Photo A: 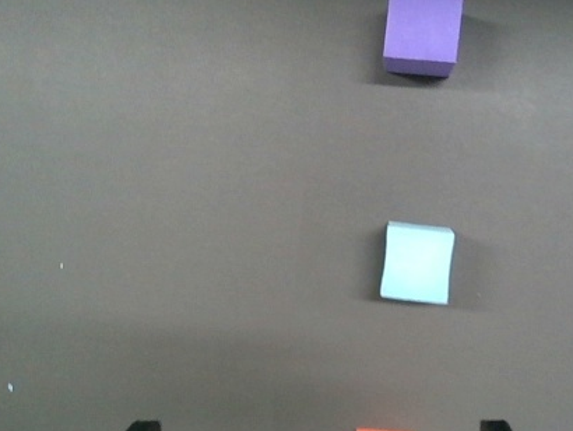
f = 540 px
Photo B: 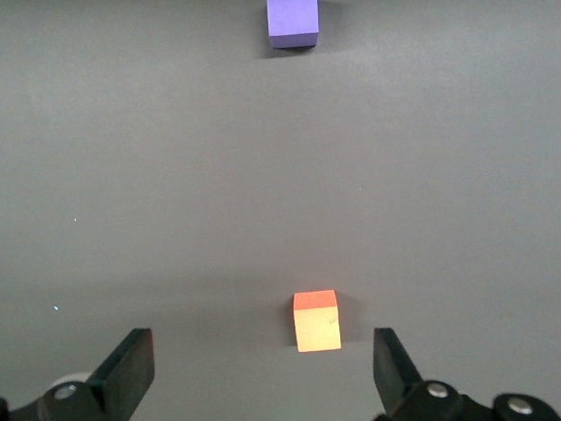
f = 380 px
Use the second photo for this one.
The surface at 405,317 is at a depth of 574 mm.
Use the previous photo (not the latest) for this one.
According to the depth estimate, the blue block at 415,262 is 479 mm from the camera.
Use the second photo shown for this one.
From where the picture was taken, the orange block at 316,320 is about 520 mm away.
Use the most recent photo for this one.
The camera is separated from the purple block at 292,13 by 455 mm.
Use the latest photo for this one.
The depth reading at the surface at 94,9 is 519 mm.
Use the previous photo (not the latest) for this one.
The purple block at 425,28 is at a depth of 453 mm.
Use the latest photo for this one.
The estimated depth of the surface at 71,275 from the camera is 591 mm.
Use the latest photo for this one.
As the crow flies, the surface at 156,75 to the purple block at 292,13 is 211 mm.
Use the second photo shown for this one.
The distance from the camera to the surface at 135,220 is 570 mm.
